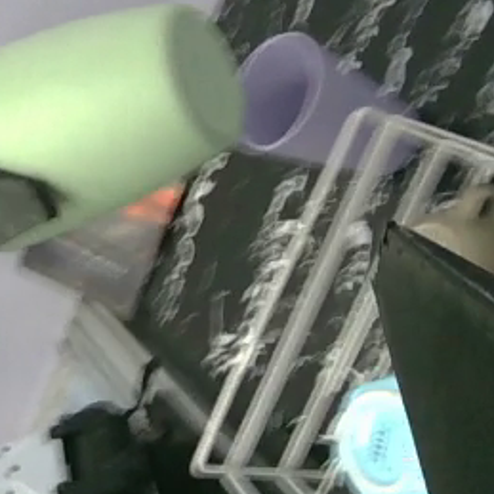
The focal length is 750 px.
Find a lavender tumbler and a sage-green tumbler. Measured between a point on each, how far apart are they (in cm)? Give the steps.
Lavender tumbler: at (283, 65), depth ≈ 56.3 cm
Sage-green tumbler: at (105, 107), depth ≈ 23.9 cm
Difference across the image ≈ 11.8 cm
Depth difference = 56.3 - 23.9 = 32.4 cm
Straight-line distance = √(difference across the image² + depth difference²) = √(11.8² + 32.4²) = 34.5 cm
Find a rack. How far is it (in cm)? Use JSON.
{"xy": [411, 166], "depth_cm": 57.3}
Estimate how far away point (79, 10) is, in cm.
81.6
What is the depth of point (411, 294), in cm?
12.7
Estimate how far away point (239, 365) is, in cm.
66.6
